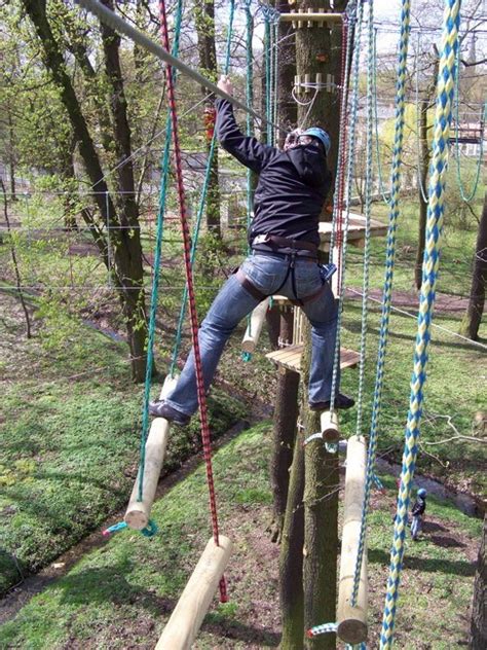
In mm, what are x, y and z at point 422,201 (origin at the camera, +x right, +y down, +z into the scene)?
(3473, -2398, 11141)

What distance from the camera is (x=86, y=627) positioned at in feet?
14.9

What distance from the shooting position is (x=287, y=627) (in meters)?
4.43

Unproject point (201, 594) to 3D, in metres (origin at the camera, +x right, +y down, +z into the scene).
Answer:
(-0.11, 0.74, 1.58)

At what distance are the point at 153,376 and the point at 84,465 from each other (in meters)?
2.07

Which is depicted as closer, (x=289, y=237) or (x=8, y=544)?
(x=289, y=237)

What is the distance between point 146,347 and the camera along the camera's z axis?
24.8 feet

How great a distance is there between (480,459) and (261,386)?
3232 mm

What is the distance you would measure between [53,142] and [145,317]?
3.07m

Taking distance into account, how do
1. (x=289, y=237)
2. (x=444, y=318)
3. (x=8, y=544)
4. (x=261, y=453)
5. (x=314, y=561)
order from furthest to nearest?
(x=444, y=318)
(x=261, y=453)
(x=8, y=544)
(x=314, y=561)
(x=289, y=237)

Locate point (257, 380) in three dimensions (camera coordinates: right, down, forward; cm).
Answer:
(21, 83, 873)

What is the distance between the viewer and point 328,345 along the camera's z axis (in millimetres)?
2621

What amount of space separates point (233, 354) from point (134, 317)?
8.26 feet

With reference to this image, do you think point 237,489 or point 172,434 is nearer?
point 237,489

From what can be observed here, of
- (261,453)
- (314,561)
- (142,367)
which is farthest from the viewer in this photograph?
(142,367)

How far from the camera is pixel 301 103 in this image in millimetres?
3342

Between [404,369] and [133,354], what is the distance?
415cm

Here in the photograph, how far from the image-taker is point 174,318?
399 inches

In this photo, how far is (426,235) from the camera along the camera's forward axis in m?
1.09

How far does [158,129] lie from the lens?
836 centimetres

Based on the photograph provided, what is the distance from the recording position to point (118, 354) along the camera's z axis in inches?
360

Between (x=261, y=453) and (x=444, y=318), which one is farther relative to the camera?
(x=444, y=318)

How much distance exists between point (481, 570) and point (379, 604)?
1.83 metres
